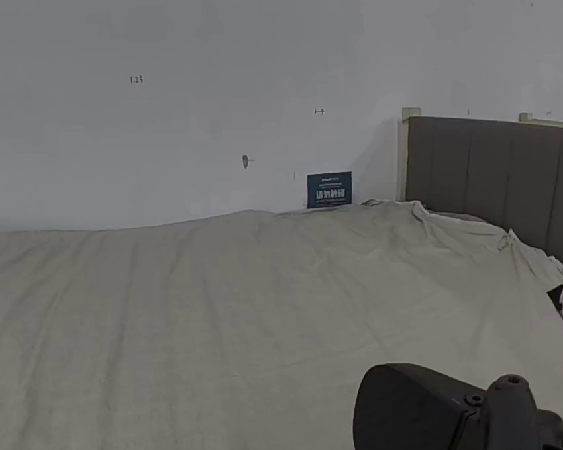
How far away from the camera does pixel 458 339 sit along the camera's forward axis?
552mm

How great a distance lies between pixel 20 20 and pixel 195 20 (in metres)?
0.570

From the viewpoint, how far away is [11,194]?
98.1cm

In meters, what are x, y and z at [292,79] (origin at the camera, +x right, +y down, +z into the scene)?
(0.055, -0.472, 1.196)

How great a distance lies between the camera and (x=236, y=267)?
80.8 centimetres

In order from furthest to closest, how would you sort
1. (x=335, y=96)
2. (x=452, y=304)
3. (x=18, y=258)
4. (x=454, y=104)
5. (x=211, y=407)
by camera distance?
1. (x=454, y=104)
2. (x=335, y=96)
3. (x=18, y=258)
4. (x=452, y=304)
5. (x=211, y=407)

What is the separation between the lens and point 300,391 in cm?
45.6

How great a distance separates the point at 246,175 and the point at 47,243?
66.1 centimetres

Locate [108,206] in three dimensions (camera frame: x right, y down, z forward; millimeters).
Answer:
(-543, -55, 1102)

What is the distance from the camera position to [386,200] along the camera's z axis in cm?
143.6

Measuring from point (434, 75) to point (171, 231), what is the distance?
1162 millimetres

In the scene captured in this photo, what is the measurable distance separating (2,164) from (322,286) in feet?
3.361

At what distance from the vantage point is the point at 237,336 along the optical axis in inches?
22.03

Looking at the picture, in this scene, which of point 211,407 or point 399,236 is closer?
point 211,407

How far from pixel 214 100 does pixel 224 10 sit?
302mm

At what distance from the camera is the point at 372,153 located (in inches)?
53.72

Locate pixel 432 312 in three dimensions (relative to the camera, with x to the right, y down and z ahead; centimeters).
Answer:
(26.8, 15.1, 62.9)

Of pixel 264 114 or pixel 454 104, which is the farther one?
pixel 454 104

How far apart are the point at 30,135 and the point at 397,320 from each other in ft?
3.660

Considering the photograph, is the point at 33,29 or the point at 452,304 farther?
the point at 33,29

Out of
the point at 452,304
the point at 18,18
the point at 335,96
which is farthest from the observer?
the point at 335,96

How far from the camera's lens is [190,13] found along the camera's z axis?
1029 mm

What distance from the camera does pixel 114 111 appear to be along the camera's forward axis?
103.3cm
